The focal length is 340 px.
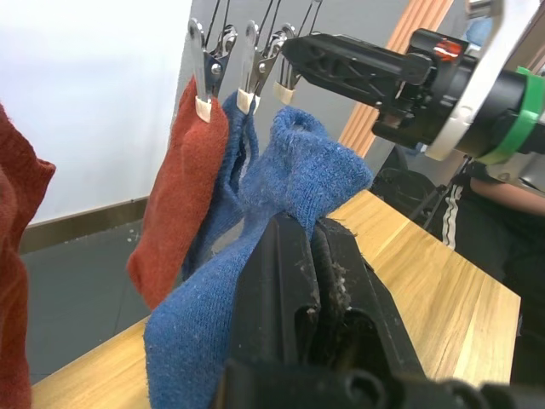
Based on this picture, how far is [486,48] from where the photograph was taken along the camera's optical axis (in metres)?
0.166

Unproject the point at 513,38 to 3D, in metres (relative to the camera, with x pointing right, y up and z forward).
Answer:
(0.117, 0.080, 0.160)

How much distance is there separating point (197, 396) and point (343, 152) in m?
0.078

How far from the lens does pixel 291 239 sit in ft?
0.259

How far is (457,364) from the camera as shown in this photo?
1.230 ft

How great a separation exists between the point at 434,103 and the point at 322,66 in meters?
0.062

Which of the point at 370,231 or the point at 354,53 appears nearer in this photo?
the point at 354,53

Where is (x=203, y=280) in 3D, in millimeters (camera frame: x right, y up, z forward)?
(-20, -23, 100)

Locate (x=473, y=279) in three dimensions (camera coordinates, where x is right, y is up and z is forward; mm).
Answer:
(306, -113, 499)

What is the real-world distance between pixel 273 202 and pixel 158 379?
0.193 feet

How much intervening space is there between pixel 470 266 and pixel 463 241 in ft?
1.462

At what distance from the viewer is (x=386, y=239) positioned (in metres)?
0.538

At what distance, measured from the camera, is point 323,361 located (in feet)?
0.210

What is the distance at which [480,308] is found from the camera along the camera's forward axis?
0.454 metres

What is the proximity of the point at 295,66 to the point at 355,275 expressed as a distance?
5.75 inches

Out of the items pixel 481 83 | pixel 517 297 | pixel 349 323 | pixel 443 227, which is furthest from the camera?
pixel 443 227

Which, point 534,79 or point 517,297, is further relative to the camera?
point 517,297

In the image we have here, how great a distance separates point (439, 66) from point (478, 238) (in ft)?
2.914

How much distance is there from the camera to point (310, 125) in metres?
0.126

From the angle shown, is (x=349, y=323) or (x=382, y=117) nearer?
(x=349, y=323)

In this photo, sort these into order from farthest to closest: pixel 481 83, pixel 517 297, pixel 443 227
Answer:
pixel 443 227, pixel 517 297, pixel 481 83

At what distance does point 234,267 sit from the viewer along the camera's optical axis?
0.097m

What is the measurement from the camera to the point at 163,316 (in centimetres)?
9.5
